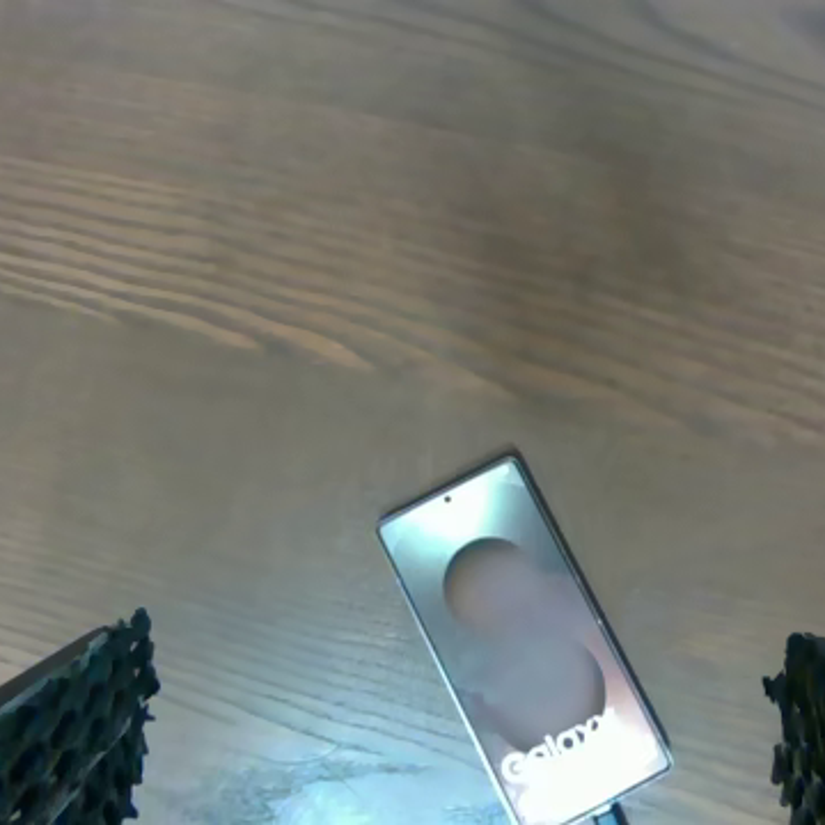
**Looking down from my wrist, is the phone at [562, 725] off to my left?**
no

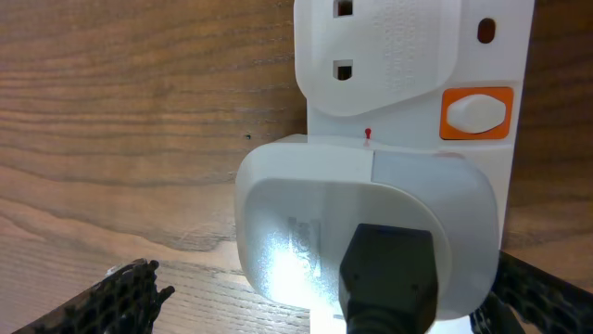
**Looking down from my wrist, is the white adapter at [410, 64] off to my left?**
no

